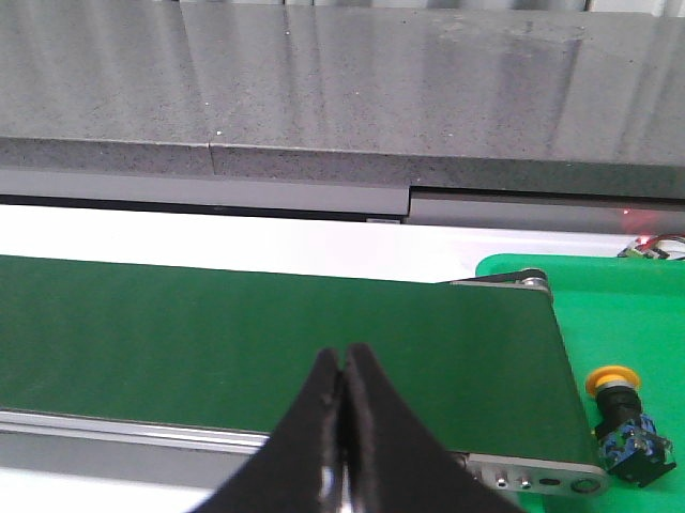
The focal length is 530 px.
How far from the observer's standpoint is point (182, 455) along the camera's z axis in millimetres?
385

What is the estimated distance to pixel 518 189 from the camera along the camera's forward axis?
0.559 metres

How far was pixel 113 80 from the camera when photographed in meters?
0.704

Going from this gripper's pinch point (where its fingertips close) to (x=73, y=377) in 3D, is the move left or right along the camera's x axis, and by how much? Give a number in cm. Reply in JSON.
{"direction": "left", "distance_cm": 18.0}

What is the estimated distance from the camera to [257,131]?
1.929 feet

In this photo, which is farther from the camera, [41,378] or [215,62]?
[215,62]

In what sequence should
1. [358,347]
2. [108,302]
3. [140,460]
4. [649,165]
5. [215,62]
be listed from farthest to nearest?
1. [215,62]
2. [649,165]
3. [108,302]
4. [140,460]
5. [358,347]

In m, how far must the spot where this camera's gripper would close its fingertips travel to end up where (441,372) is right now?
0.255

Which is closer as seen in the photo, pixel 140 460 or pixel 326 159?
pixel 140 460

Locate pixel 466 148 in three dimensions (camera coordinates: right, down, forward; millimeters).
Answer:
(134, -102, 558)

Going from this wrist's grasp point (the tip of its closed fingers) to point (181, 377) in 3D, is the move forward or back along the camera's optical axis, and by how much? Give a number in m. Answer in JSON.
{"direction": "forward", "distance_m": 0.238}

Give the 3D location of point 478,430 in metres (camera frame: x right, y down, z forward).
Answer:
(0.085, 0.113, 0.321)

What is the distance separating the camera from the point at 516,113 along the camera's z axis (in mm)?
628

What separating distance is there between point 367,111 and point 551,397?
1.324ft

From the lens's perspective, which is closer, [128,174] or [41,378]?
[41,378]

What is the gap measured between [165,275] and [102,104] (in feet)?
1.050

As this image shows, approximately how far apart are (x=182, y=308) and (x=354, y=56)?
0.529 metres

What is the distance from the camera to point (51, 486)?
0.366 m

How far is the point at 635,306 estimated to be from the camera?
0.495m

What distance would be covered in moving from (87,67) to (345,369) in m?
0.781

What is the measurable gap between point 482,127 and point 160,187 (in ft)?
1.239

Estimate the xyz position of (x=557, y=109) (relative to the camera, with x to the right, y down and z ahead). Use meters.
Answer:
(0.261, -0.161, 0.636)

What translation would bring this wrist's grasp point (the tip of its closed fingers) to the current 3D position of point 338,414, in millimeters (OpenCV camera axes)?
(-3, -4, -30)

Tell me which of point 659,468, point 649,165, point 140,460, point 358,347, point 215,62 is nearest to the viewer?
point 358,347

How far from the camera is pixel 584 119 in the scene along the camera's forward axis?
2.013 feet

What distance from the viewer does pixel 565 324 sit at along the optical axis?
47.7cm

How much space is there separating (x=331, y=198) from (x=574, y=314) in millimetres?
282
